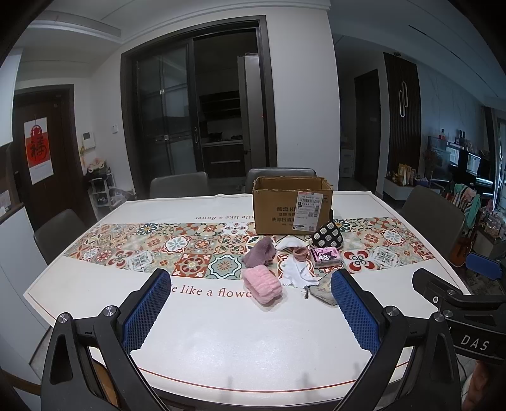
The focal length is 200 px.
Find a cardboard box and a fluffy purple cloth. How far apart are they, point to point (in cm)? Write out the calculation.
Cardboard box: pixel (274, 194), depth ≈ 54.4 cm
Fluffy purple cloth: pixel (262, 251), depth ≈ 48.0 cm
Offset across the image ≈ 15.3 cm
Depth offset = 54.4 - 48.0 = 6.4 cm
Straight-line distance = sqrt(offset across the image^2 + depth offset^2) = sqrt(15.3^2 + 6.4^2) = 16.6 cm
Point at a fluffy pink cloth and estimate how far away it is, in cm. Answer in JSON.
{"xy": [264, 286], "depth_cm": 35.9}
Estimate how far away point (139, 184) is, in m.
1.936
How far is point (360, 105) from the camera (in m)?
2.743
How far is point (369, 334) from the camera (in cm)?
6.0
